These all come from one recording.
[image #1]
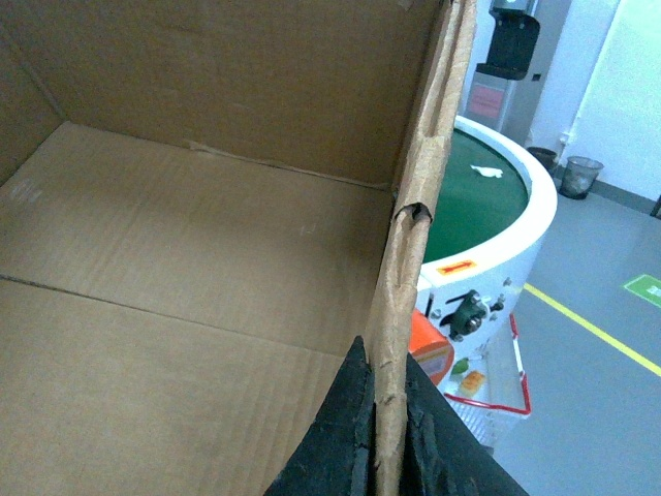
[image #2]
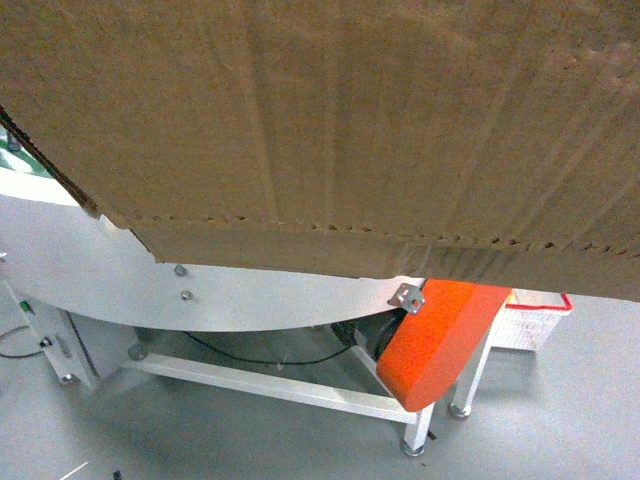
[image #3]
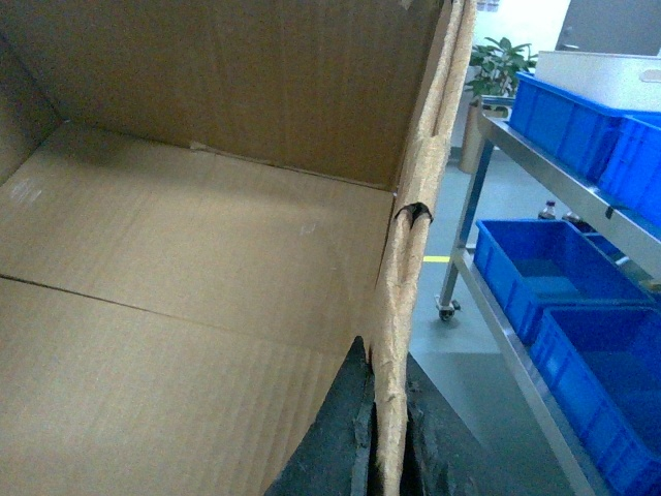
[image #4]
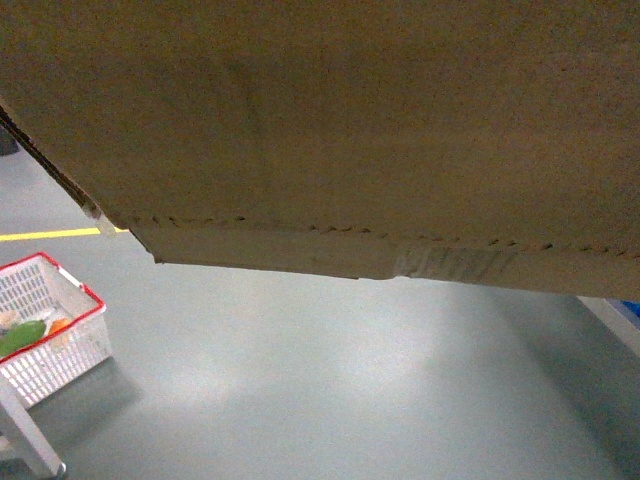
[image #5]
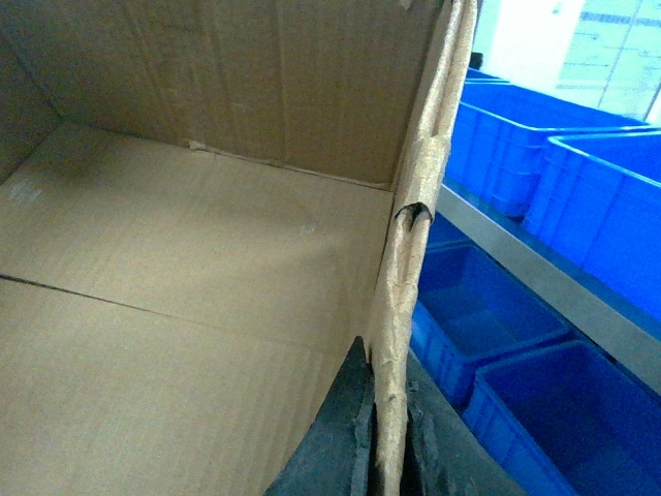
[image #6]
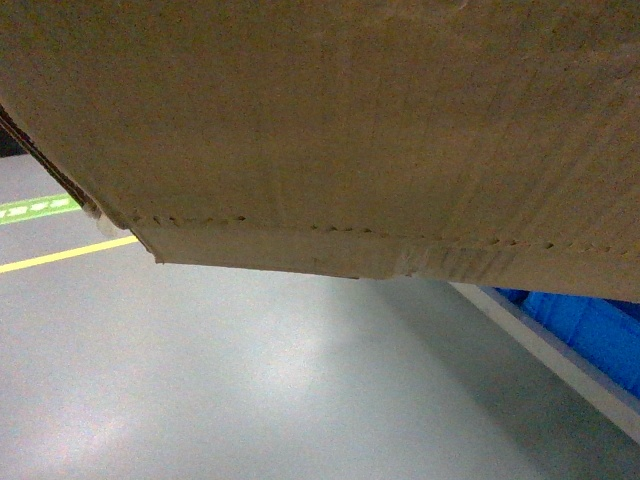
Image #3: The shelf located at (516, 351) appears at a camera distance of 1.17 m.
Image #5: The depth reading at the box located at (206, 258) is 0.30 m.
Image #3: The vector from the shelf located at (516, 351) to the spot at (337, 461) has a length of 1.24 m.
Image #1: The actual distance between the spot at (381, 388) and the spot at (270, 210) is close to 0.26 m.
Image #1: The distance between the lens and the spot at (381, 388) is 0.08 m.
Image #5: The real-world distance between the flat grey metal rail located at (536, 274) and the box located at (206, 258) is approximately 0.59 m.
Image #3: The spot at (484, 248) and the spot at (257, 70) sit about 1.31 m from each other.
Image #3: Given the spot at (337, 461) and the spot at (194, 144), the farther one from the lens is the spot at (194, 144).
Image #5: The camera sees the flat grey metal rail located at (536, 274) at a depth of 0.70 m.
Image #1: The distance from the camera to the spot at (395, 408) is 0.07 m.
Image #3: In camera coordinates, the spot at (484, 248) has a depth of 1.44 m.
